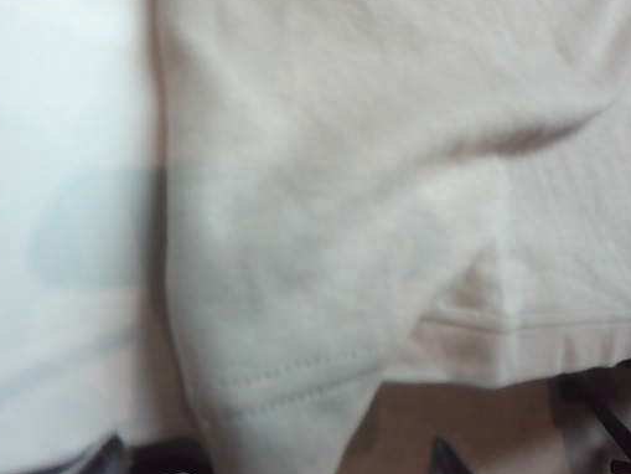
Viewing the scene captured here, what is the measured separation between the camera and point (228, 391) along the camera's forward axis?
0.333 ft

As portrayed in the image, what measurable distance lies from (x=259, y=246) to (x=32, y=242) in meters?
0.04

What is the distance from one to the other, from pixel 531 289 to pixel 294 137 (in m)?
0.11

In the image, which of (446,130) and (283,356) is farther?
(446,130)

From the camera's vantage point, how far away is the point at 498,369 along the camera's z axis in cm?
18.0

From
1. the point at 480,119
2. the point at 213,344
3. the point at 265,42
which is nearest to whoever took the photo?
the point at 213,344

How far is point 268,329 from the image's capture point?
0.11 m

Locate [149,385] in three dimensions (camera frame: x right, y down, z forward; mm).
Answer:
(-33, 30, 115)

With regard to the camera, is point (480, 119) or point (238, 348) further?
point (480, 119)

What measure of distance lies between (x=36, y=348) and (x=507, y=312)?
0.438ft

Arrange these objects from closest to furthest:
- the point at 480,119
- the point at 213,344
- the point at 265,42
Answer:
the point at 213,344
the point at 265,42
the point at 480,119

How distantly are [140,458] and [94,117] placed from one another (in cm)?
6.8

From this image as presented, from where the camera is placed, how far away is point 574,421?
151.5cm

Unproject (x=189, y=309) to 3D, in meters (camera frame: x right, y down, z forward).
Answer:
(-0.023, 0.013, 0.104)

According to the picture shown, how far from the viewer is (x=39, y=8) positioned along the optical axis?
109 millimetres

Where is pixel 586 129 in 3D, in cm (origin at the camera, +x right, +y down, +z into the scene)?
(11.7, -4.6, 24.1)

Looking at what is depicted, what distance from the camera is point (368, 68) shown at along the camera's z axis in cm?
15.9

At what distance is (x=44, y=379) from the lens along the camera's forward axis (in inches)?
4.07

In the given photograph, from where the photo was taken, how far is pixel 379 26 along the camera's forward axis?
6.55 inches

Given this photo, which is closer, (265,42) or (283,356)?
(283,356)

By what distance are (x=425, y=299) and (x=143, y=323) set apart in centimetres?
6.4

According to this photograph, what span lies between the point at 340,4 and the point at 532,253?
11.0 centimetres

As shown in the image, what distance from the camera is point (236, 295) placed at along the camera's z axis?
0.352 ft
